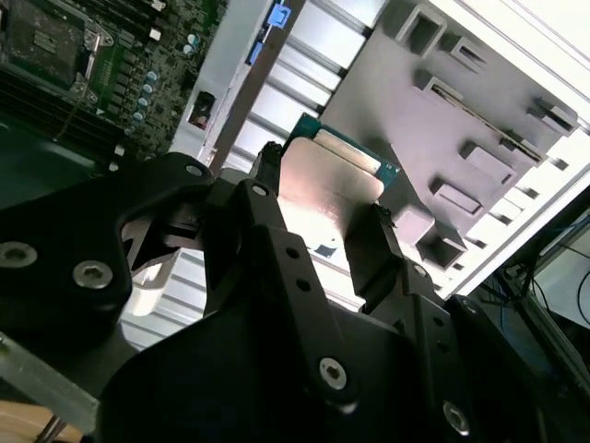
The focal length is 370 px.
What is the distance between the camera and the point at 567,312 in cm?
146.1

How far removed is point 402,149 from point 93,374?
35.8cm

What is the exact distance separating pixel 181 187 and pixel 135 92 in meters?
0.28

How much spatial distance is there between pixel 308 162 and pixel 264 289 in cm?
7.1

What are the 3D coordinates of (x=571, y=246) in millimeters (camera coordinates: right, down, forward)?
(987, 97, 1285)

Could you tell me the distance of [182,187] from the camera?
97mm

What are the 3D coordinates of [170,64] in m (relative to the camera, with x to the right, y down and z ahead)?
(-0.108, -0.136, 0.318)

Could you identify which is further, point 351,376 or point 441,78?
point 441,78

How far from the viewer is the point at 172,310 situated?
50.8 centimetres

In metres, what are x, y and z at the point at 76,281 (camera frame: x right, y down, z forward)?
(-0.036, 0.010, 0.061)

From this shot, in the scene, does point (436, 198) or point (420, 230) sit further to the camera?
point (436, 198)

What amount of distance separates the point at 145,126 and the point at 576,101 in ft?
1.36

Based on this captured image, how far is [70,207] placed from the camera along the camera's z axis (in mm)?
74

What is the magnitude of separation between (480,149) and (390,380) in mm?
342

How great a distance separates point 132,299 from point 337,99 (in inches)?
9.82

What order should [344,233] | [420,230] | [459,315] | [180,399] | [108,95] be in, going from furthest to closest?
1. [108,95]
2. [420,230]
3. [344,233]
4. [459,315]
5. [180,399]

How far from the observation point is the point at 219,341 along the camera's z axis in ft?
0.22

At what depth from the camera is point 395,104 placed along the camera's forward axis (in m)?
0.35

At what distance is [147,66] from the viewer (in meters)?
0.32

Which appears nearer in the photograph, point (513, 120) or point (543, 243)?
point (513, 120)

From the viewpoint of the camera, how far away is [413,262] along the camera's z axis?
122 millimetres

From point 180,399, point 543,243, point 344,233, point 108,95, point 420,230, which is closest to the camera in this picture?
point 180,399

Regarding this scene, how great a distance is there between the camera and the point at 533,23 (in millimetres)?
313
